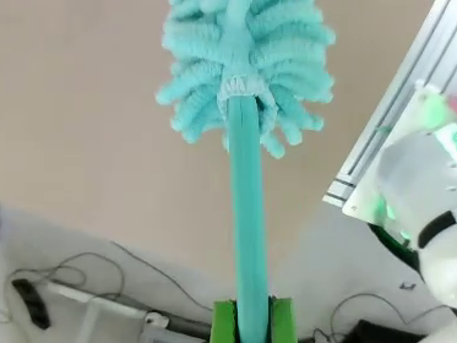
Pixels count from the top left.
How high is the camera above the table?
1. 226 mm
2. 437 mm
2. 437 mm
